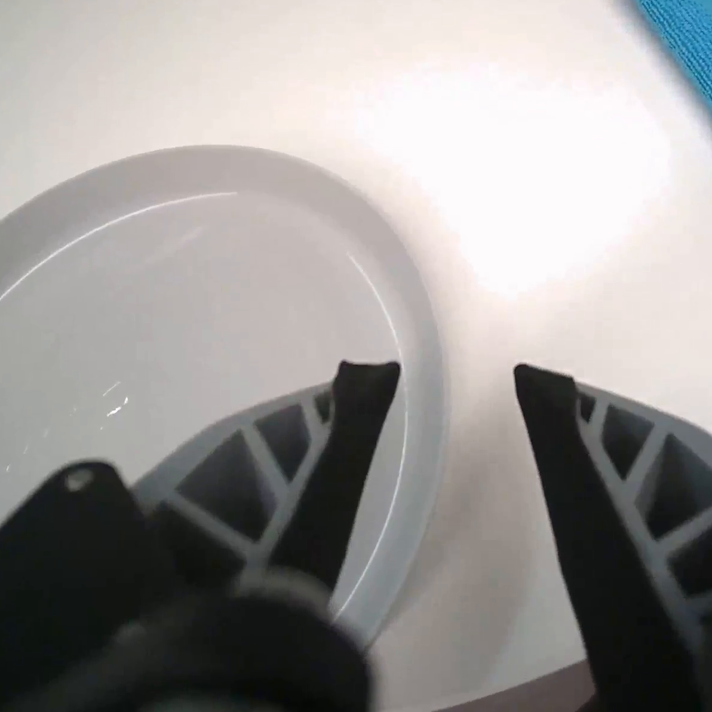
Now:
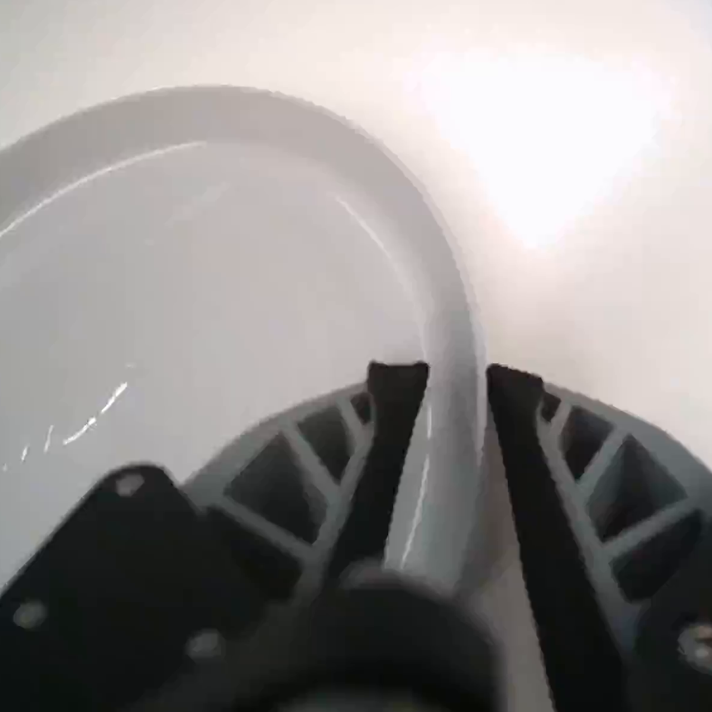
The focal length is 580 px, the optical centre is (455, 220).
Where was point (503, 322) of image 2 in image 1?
[469, 360]
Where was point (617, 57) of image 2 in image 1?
[584, 137]
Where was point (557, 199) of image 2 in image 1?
[522, 259]
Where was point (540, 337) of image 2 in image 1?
[499, 374]
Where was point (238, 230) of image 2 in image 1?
[251, 267]
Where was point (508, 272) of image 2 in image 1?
[476, 318]
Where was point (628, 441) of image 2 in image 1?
on the gripper
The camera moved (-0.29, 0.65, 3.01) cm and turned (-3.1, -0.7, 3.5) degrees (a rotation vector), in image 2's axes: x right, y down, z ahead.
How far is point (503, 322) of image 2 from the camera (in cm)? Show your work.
Same point in image 1: (469, 360)
Lens distortion: small
With the camera's turn undone = (469, 360) rotated by (3.1, 0.7, -3.5) degrees = (483, 326)
Parallax in x = 483 − 503 = -20 px
Pixels from centre = 483 − 455 = 28 px
Depth = (focal length × move right − pixels from centre × move ahead) ÷ parallax = (580 × (-0.29) − 28 × 3.01) ÷ (-20) = (-168.2 − 84.28) ÷ (-20) = -252.48 ÷ (-20) = 12.6 cm
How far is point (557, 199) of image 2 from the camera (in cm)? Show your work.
Same point in image 1: (522, 259)
Lens distortion: small
With the camera's turn undone = (522, 259) rotated by (3.1, 0.7, -3.5) degrees = (530, 223)
Parallax in x = 530 − 557 = -27 px
Pixels from centre = 530 − 455 = 75 px
Depth = (focal length × move right − pixels from centre × move ahead) ÷ parallax = (580 × (-0.29) − 75 × 3.01) ÷ (-27) = (-168.2 − 225.75) ÷ (-27) = -393.95 ÷ (-27) = 14.6 cm
